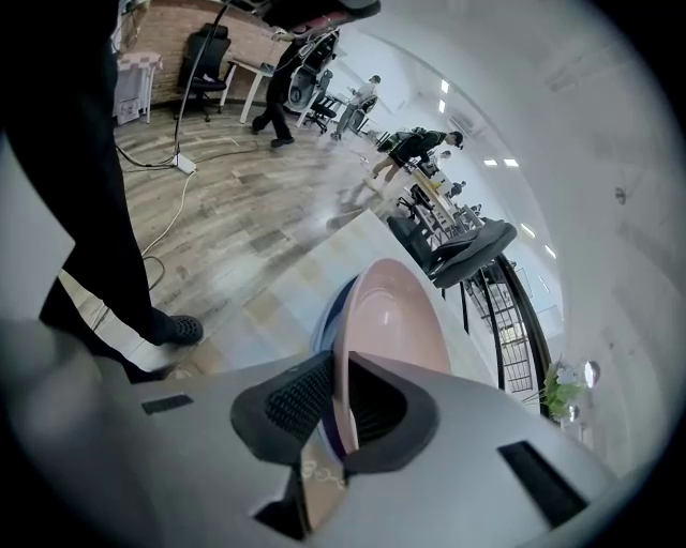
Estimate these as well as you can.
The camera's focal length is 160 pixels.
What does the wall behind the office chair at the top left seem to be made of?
Brick, or something that looks like it
Quick one: the spot at (285, 162) or the spot at (397, 317), which is farther out from the camera?
the spot at (285, 162)
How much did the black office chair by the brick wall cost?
I can't tell the chair's price from the photo.
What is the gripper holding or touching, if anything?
The rim of a pink bowl or plate
